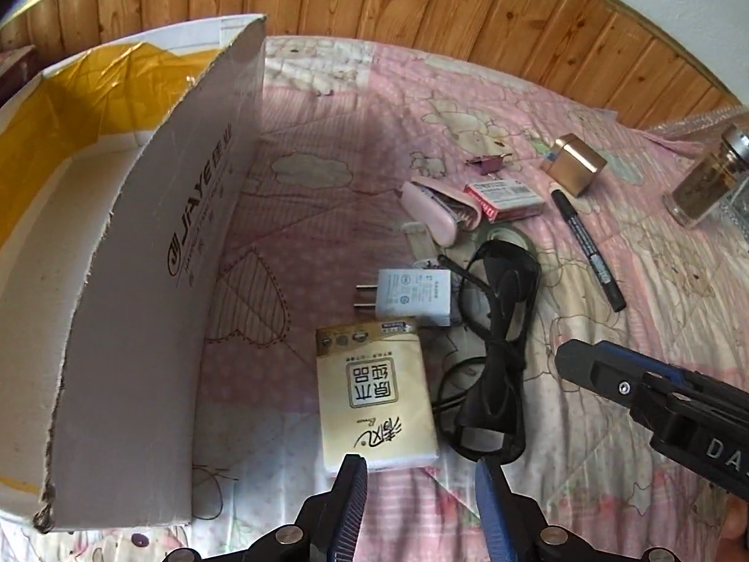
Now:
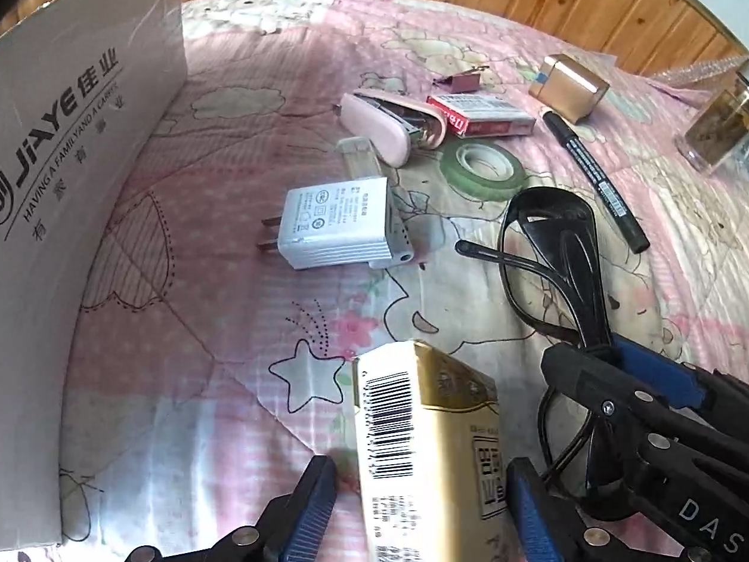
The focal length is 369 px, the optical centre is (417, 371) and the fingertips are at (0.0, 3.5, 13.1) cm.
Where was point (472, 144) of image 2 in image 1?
[499, 228]
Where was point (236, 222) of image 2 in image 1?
[333, 285]
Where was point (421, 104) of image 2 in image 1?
[462, 195]
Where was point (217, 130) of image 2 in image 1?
[301, 198]
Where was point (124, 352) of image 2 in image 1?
[253, 377]
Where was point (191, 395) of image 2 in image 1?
[314, 411]
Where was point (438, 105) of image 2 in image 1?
[474, 195]
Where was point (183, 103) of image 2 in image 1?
[262, 163]
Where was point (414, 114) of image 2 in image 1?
[457, 203]
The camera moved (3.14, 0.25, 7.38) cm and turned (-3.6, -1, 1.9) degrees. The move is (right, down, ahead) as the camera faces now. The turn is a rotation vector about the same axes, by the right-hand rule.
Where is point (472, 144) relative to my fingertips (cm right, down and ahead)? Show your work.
In image 1: (499, 228)
Lens distortion: too large to triangulate
Estimated depth ~ 18.2 cm
Right of the camera ~ 3.2 cm
Down from the camera ~ -13.0 cm
Offset = (right, down, depth) - fingertips = (3.2, -13.0, 18.2) - (0.0, 3.5, 13.1) = (3.2, -16.5, 5.1) cm
Between the fingers? no
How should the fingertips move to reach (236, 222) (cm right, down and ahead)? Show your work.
In image 1: (333, 285)
Lens distortion: too large to triangulate
Estimated depth ~ 14.0 cm
Right of the camera ~ -8.0 cm
Down from the camera ~ -6.6 cm
Offset = (right, down, depth) - fingertips = (-8.0, -6.6, 14.0) - (0.0, 3.5, 13.1) = (-8.0, -10.1, 0.9) cm
Between the fingers? no
